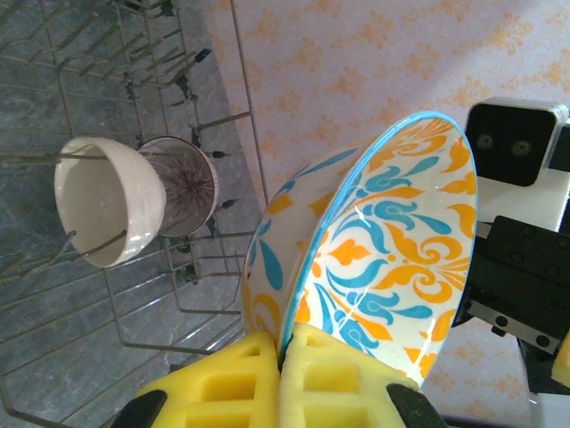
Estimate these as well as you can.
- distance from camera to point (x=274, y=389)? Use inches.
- 2.5 in.
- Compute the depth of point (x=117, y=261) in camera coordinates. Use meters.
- 0.298 m.
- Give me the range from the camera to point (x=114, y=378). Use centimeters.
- 39.6 cm.
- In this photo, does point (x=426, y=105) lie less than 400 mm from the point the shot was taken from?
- No.
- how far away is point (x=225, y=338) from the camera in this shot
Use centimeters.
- 57.5 cm.
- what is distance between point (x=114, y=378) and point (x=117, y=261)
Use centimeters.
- 18.3 cm.
